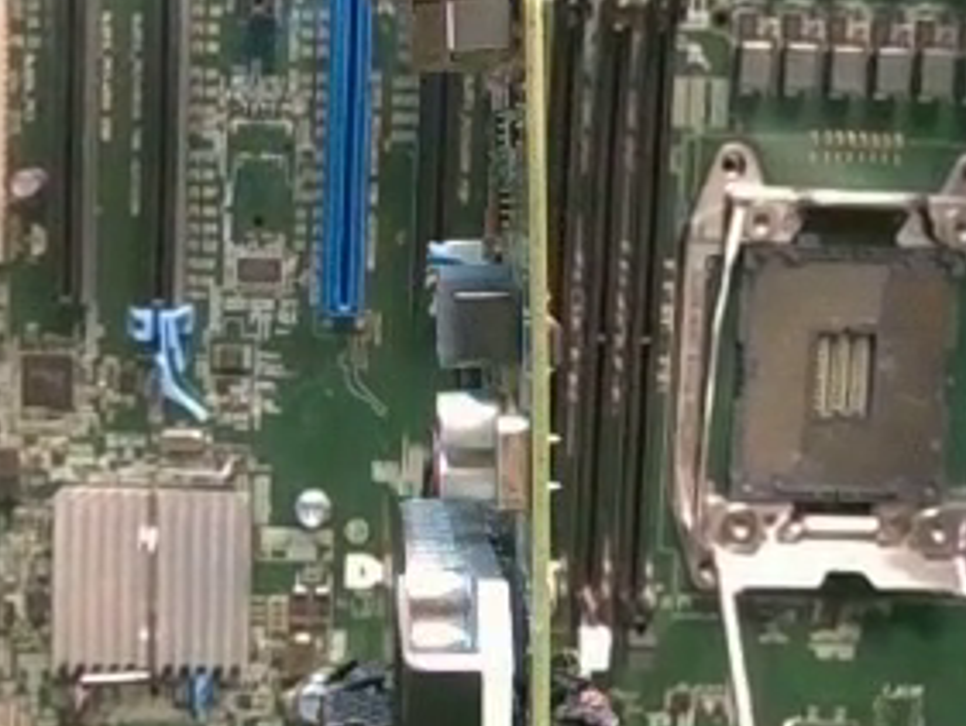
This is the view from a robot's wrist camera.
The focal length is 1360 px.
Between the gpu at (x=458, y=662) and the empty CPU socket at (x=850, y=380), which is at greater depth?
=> The more distant is the empty CPU socket.
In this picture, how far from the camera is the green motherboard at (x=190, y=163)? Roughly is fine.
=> 305 millimetres from the camera.
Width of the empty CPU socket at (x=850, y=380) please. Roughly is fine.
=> 50 millimetres
